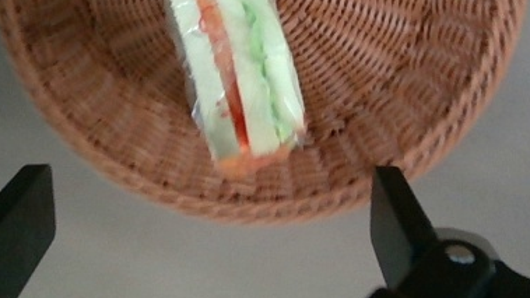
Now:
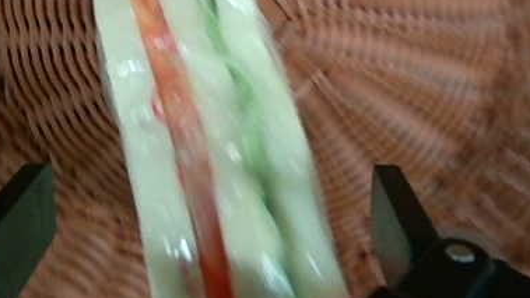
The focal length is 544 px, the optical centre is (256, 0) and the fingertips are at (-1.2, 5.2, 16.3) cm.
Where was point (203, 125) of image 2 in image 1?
[228, 34]
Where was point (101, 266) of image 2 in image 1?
[160, 139]
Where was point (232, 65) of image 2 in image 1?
[244, 1]
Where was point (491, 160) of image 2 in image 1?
[416, 68]
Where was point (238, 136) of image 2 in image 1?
[248, 40]
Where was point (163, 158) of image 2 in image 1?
[205, 52]
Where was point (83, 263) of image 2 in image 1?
[149, 137]
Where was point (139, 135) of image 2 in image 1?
[191, 38]
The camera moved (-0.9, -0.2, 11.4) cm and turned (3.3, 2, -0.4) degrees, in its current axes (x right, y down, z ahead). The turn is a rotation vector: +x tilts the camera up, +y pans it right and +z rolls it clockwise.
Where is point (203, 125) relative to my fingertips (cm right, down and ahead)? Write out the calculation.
Same point in image 1: (228, 34)
Lens distortion: small
Without the rotation = (228, 34) rotated by (-3.3, -2, 0.4) degrees = (208, 65)
Shift in y = 65 - 125 = -60 px
Pixels from centre = 65 - 0 = 65 px
Depth = (focal length * move down - pixels from centre * move ahead) / shift = (544 * (-0.2) - 65 * 11.4) / (-60) = (-108.8 - 741) / (-60) = -849.8 / (-60) = 14.2 cm
Right of the camera = (x - centre x) * depth / focal length = (203 - 256) * 14.2 / 544 = -1.4 cm
Down from the camera = (y - centre y) * depth / focal length = (125 - 0) * 14.2 / 544 = 3.3 cm
Offset = (right, down, depth) - fingertips = (-1.4, 3.3, 14.2) - (-1.2, 5.2, 16.3) = (-0.2, -1.9, -2.1) cm
Between the fingers? no
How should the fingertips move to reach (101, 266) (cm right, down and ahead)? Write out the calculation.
Same point in image 1: (160, 139)
Lens distortion: small
Without the rotation = (160, 139) rotated by (-3.3, -2, 0.4) degrees = (137, 173)
Shift in y = 173 - 266 = -93 px
Pixels from centre = 173 - 0 = 173 px
Depth = (focal length * move down - pixels from centre * move ahead) / shift = (544 * (-0.2) - 173 * 11.4) / (-93) = (-108.8 - 1972.2) / (-93) = -2081 / (-93) = 22.4 cm
Right of the camera = (x - centre x) * depth / focal length = (101 - 256) * 22.4 / 544 = -6.4 cm
Down from the camera = (y - centre y) * depth / focal length = (266 - 0) * 22.4 / 544 = 11.0 cm
Offset = (right, down, depth) - fingertips = (-6.4, 11.0, 22.4) - (-1.2, 5.2, 16.3) = (-5.2, 5.8, 6.1) cm
Between the fingers? no
